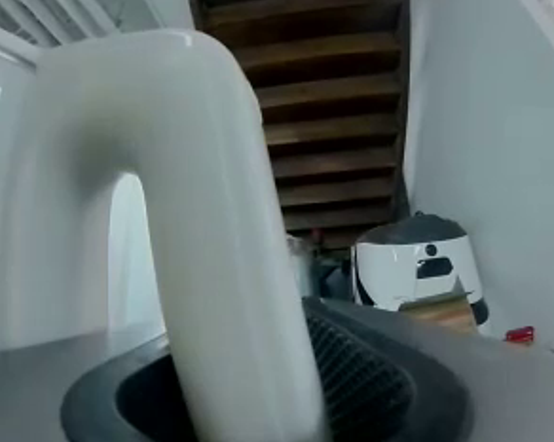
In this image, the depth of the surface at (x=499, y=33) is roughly 81 cm.
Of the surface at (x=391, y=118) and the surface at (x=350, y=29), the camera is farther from the surface at (x=391, y=118).
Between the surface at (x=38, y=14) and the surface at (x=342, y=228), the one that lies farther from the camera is the surface at (x=342, y=228).
